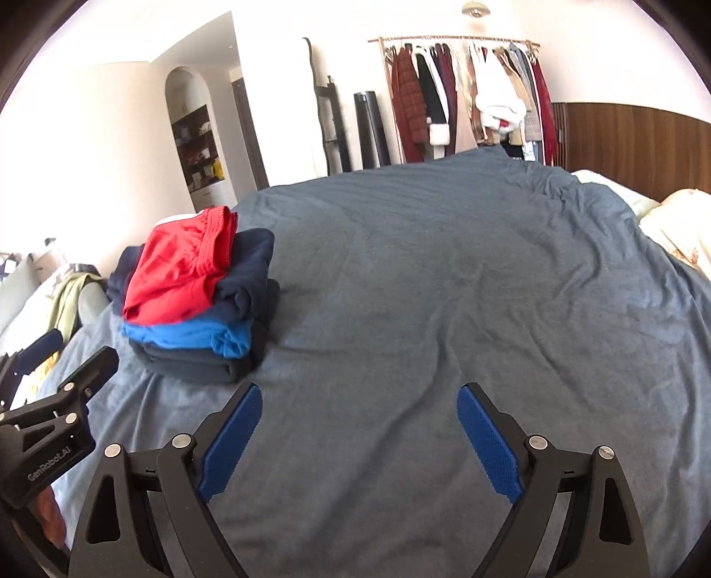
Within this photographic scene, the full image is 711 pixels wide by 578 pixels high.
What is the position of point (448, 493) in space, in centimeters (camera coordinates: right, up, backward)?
(6.1, -13.0, -15.1)

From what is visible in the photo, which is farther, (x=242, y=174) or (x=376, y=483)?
(x=242, y=174)

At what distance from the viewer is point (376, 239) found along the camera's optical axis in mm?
546

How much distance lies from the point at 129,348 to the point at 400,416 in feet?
1.674

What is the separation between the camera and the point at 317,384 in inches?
10.72

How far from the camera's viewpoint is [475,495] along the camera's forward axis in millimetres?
144

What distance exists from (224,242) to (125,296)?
15.9 centimetres

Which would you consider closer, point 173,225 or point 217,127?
point 173,225

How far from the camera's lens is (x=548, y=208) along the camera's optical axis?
56.6 centimetres

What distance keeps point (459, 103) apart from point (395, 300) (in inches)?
52.53

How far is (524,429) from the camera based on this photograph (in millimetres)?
183

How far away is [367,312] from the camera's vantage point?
361mm

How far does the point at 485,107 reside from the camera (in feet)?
3.253

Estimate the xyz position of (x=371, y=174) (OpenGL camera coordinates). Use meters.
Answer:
(0.053, 0.623, -1.189)

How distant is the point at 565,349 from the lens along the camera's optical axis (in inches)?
9.51

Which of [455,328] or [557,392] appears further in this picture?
[455,328]

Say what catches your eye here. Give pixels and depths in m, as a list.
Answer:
- grey-blue bedspread (445, 276): 0.395 m
- clothes rack (462, 94): 1.023 m
- arched shelf niche (198, 134): 2.731 m

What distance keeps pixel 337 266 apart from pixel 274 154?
175.6 cm
